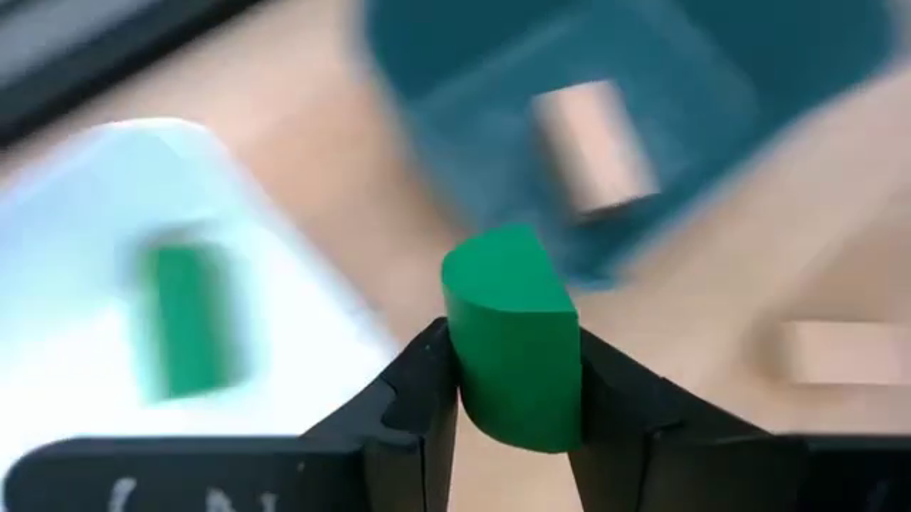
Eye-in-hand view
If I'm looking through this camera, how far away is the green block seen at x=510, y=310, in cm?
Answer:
7.9 cm
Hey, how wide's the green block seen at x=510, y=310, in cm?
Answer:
2.3 cm
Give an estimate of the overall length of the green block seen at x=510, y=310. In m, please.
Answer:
0.047 m
